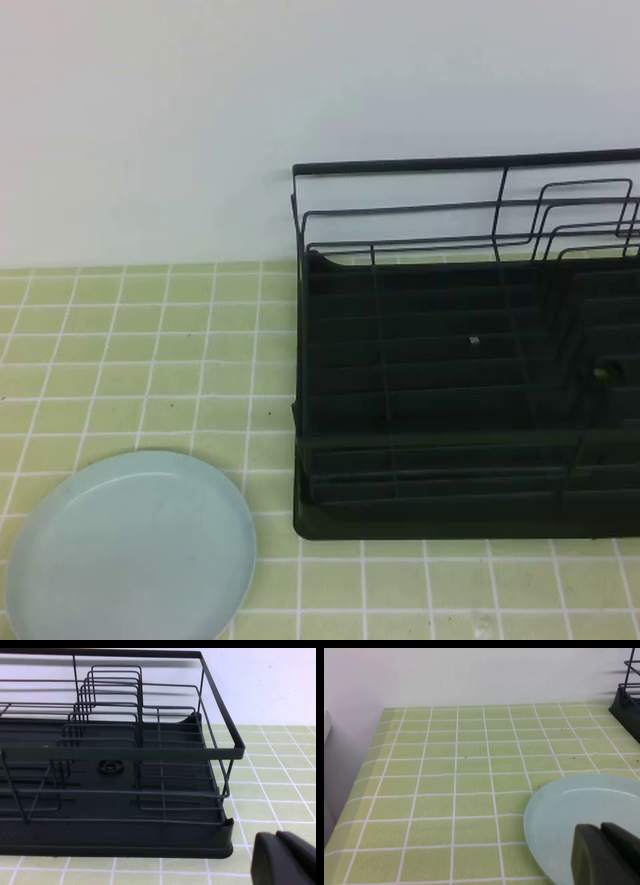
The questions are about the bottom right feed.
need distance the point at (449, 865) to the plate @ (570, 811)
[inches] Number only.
6.0
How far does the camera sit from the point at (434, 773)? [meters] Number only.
0.406
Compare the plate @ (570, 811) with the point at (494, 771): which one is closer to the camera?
plate @ (570, 811)
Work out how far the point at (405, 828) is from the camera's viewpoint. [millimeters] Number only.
328
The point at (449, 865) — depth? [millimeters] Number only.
289
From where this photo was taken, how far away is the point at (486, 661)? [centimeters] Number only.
52.2
